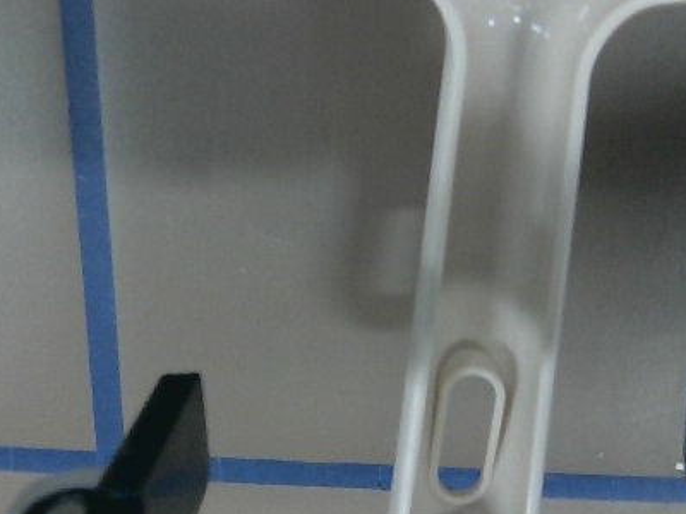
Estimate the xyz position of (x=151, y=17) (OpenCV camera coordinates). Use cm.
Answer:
(-5.7, -7.1, 23.5)

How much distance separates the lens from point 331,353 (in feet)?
0.843

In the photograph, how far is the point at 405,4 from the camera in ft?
0.752

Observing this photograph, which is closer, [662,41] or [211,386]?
[662,41]

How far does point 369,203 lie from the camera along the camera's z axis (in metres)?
0.244

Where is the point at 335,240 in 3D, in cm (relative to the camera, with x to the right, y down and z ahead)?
(-0.2, -0.5, 24.8)

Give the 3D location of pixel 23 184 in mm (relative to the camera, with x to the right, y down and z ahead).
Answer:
(-99, -23, 251)

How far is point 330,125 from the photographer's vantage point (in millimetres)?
239

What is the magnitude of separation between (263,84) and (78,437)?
132 mm

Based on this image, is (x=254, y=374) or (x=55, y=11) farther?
(x=254, y=374)

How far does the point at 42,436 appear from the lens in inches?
10.67

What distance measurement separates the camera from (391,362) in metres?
0.255

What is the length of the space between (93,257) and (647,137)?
0.176 meters

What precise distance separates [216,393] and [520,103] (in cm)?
13.3

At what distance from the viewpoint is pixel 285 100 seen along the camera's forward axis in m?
0.238

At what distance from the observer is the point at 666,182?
0.776 ft

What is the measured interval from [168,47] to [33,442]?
0.139m

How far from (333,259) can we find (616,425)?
4.17 inches

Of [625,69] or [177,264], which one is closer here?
[625,69]

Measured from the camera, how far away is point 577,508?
263 mm
